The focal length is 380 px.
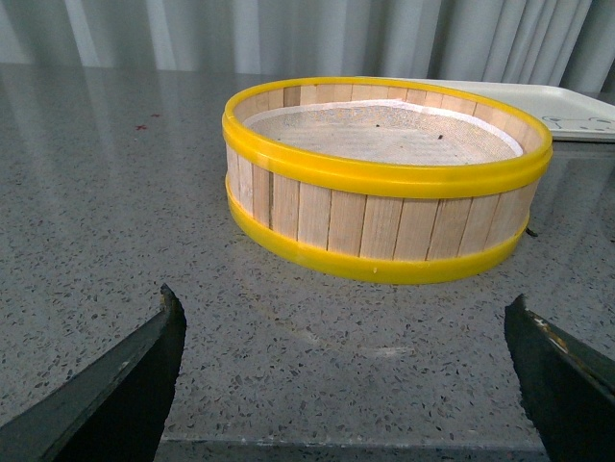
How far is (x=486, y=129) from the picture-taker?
315mm

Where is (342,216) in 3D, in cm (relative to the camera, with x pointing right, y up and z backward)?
(1.8, 1.0, -19.4)

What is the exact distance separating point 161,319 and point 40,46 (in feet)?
2.77

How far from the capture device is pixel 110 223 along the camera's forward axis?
0.25 metres

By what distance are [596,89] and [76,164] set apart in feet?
2.87

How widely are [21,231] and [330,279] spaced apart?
194 mm

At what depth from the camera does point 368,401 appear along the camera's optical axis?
5.83 inches

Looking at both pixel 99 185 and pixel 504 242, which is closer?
pixel 504 242

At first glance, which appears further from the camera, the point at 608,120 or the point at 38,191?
the point at 608,120

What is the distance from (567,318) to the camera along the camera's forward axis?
0.19m

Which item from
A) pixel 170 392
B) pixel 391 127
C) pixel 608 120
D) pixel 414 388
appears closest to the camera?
pixel 170 392

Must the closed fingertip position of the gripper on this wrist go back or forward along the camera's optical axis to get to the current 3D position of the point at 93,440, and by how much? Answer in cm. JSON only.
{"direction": "back", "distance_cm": 3.8}

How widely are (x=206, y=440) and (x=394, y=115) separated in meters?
0.32

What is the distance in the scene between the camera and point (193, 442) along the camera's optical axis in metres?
0.13

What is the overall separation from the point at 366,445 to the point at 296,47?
722mm

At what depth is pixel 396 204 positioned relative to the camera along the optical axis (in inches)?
7.29

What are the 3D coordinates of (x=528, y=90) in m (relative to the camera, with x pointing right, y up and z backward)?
(0.394, 0.260, -0.678)

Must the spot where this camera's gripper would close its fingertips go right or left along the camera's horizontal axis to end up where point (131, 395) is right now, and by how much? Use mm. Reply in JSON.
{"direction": "left", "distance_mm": 43}

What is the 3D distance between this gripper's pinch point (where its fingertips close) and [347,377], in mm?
67

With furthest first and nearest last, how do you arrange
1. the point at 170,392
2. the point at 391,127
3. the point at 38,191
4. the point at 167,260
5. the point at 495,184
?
1. the point at 391,127
2. the point at 38,191
3. the point at 167,260
4. the point at 495,184
5. the point at 170,392

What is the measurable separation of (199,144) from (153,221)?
149 mm

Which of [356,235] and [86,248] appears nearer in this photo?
[356,235]

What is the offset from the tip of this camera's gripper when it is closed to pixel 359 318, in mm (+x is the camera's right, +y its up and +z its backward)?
(17, -18, -85)

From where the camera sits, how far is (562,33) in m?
0.67

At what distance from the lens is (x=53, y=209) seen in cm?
26.1

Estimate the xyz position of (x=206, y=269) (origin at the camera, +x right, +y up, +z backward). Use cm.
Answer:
(-5.6, -1.8, -21.3)

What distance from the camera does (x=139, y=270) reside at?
20.9 centimetres
